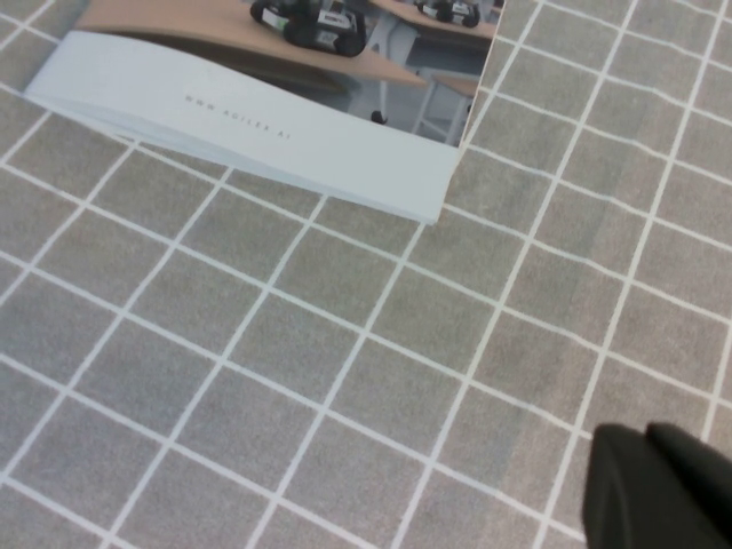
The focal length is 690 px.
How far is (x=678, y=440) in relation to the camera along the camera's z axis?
0.349 ft

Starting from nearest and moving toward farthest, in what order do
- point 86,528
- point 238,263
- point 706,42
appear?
point 86,528 < point 238,263 < point 706,42

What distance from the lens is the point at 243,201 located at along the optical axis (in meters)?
0.331

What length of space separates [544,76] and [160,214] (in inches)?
8.46

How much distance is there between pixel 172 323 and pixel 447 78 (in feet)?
0.630

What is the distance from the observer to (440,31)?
0.383 metres

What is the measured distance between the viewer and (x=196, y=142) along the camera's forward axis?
0.339 m

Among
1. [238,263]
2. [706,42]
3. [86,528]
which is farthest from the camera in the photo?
[706,42]

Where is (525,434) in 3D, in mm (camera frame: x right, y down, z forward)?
(66, 59, 286)

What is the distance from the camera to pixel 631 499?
0.297 feet

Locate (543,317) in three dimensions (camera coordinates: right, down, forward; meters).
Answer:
(0.080, 0.012, 0.310)

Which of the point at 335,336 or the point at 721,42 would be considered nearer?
the point at 335,336

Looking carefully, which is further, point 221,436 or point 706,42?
point 706,42

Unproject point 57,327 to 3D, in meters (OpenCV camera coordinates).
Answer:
(-0.130, 0.016, 0.297)

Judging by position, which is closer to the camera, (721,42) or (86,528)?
(86,528)

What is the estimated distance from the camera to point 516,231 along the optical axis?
1.084 ft

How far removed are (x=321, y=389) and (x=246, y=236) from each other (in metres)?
0.083

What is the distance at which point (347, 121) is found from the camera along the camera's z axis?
0.349 meters

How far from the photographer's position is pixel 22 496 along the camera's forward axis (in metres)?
0.266

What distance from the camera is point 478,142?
0.354 m

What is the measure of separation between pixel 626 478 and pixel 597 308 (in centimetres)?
22.9

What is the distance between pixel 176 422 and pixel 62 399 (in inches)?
1.87

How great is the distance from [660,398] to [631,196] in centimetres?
10.4
